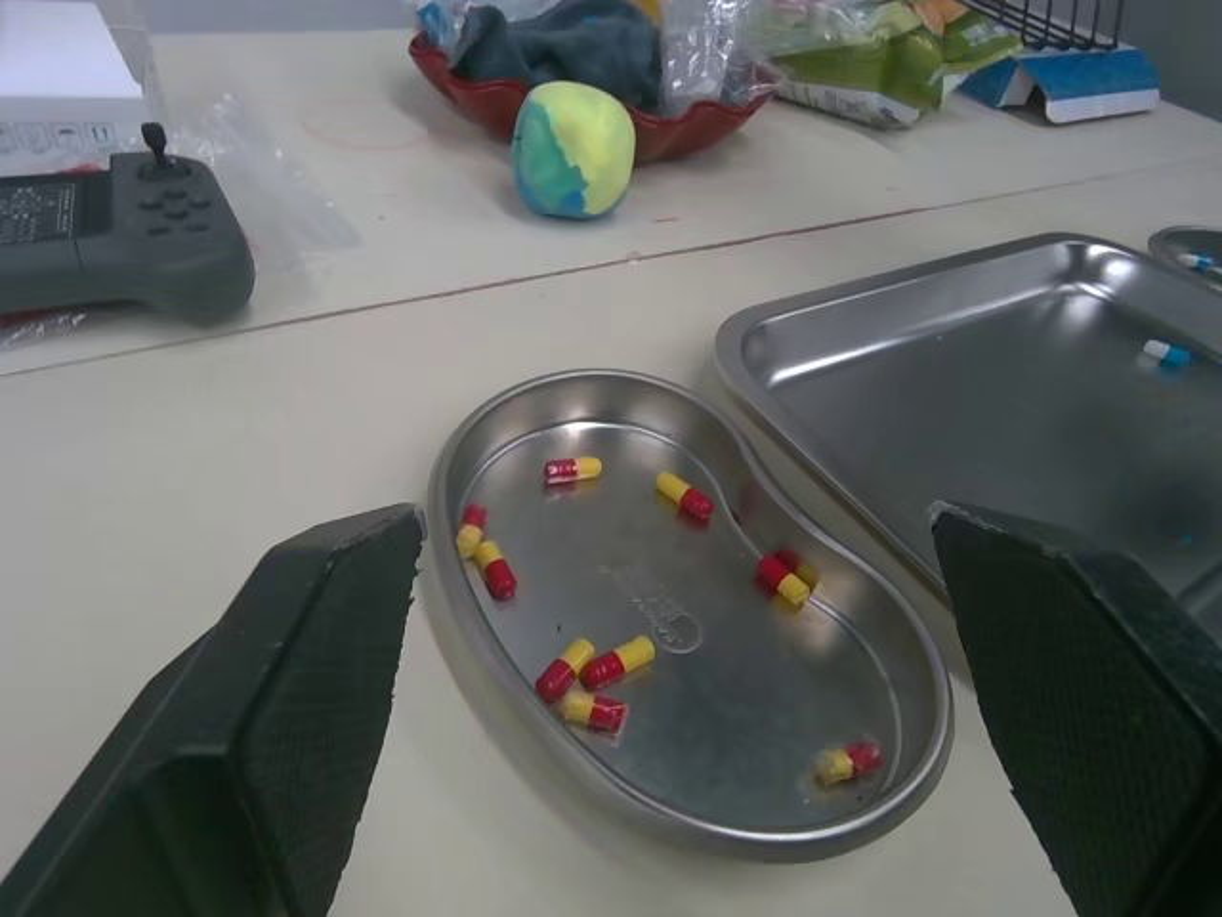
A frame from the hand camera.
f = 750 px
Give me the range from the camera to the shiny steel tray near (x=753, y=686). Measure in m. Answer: About 0.215 metres.
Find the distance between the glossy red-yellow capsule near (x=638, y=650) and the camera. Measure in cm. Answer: About 21.4 centimetres.
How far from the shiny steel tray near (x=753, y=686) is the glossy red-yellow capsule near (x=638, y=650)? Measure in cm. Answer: About 3.4 centimetres.
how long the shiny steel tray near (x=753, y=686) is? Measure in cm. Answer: About 16.5 centimetres.
